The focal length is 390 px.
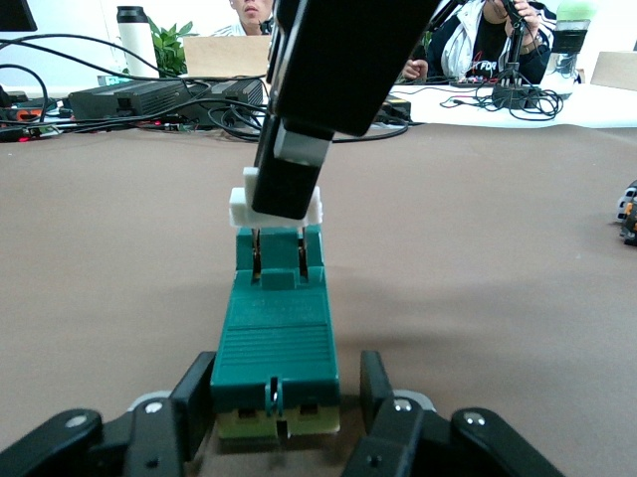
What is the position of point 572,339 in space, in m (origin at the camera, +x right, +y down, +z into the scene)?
(0.122, 0.047, 0.185)

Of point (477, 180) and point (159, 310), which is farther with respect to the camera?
point (477, 180)

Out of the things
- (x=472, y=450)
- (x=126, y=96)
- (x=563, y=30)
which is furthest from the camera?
(x=563, y=30)

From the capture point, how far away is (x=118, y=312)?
0.682ft

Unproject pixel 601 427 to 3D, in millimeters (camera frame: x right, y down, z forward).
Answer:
(105, 69, 143)

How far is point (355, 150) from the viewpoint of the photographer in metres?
0.493

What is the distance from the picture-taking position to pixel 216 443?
0.139m

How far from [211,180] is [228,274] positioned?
0.189 metres

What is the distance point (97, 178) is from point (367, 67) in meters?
0.388

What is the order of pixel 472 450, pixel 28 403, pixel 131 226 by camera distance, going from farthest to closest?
1. pixel 131 226
2. pixel 28 403
3. pixel 472 450

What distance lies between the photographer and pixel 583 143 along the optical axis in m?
0.516

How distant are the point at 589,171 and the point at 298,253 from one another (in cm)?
38.6

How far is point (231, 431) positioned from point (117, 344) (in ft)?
0.280

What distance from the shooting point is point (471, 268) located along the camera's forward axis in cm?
24.3

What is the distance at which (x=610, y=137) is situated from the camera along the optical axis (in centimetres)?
54.3

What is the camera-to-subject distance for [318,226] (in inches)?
7.56

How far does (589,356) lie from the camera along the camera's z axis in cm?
17.5

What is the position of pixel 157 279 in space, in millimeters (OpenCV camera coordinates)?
(-100, 23, 235)

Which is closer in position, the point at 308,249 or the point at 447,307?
the point at 308,249

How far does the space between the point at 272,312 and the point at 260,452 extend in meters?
0.051

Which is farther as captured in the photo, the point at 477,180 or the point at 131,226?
the point at 477,180

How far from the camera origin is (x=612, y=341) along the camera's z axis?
0.183 meters

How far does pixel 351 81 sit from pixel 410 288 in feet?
0.450
